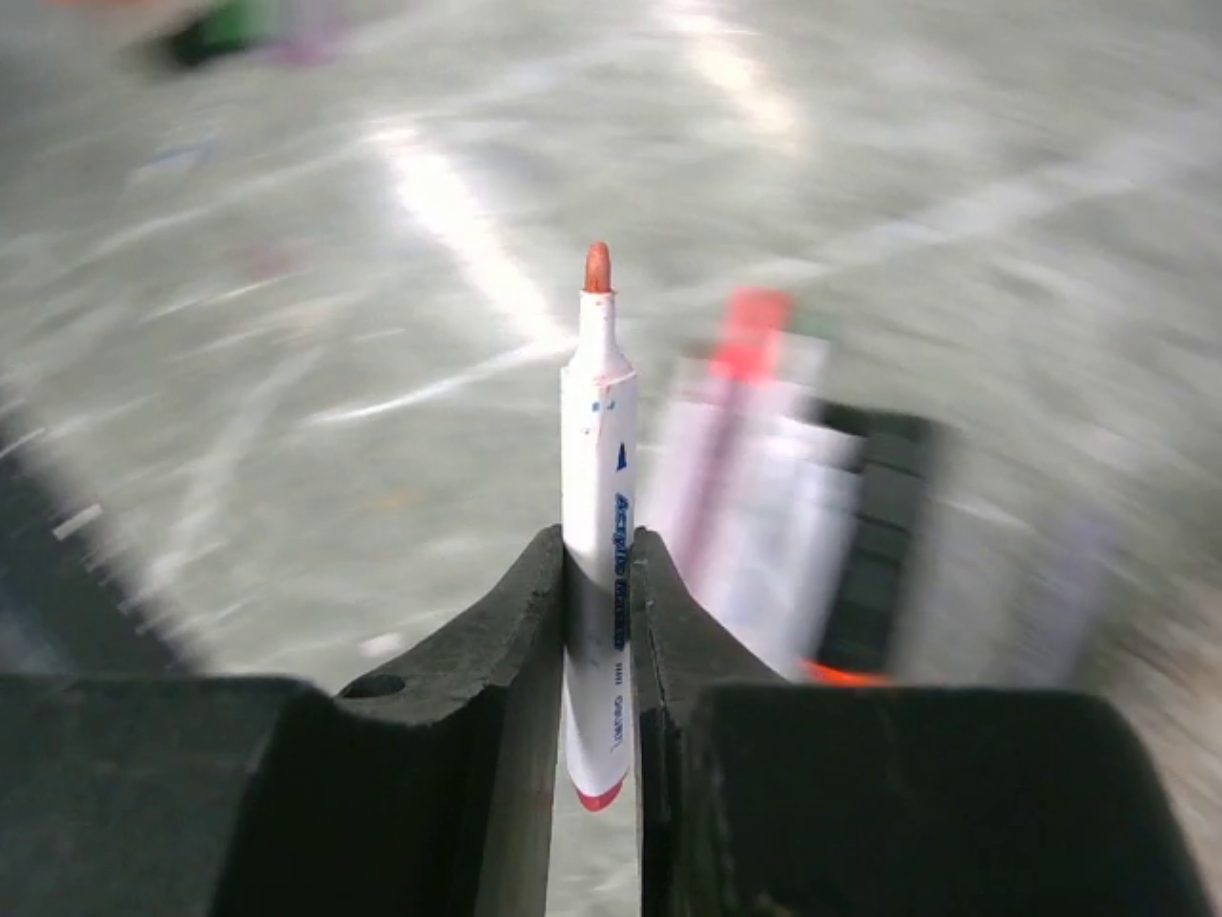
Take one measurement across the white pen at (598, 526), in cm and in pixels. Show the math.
True size ≈ 1.2 cm
Edges: (562, 526), (632, 526)
Size in pixels = 632 - 562 = 70 px
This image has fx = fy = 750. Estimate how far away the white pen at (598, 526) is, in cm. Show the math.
Distance from the camera = focal length * true size / size in pixels = 750 * 1.2 / 70 = 12.9 cm
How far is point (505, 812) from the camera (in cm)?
7.2
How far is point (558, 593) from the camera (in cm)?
11.7
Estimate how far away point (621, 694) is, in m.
0.136
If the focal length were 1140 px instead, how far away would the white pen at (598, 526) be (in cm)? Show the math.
Distance from the camera = focal length * true size / size in pixels = 1140 * 1.2 / 70 = 19.5 cm
